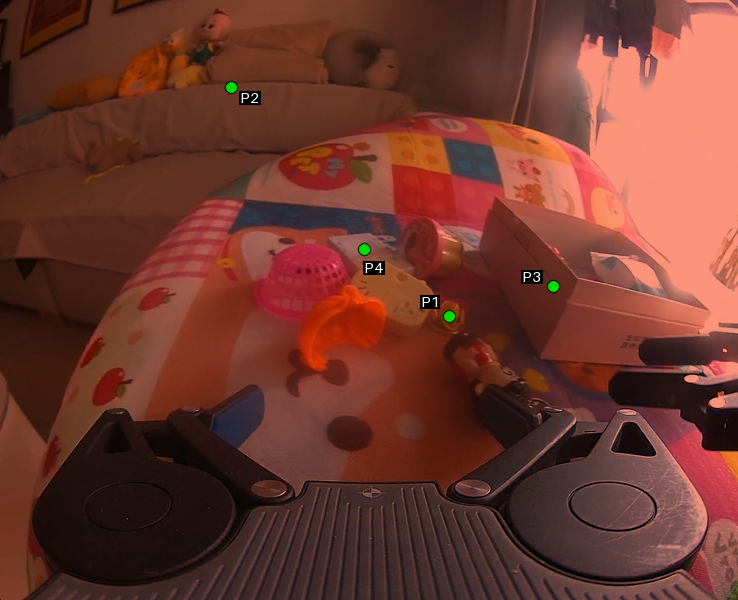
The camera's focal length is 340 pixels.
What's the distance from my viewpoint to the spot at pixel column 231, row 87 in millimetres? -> 1010
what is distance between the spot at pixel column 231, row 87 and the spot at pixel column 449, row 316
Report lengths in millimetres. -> 1249
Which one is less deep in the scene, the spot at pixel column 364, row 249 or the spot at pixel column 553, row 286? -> spot at pixel column 553, row 286
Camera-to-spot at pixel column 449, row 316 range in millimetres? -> 240
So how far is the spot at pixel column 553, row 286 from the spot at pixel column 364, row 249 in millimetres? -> 164
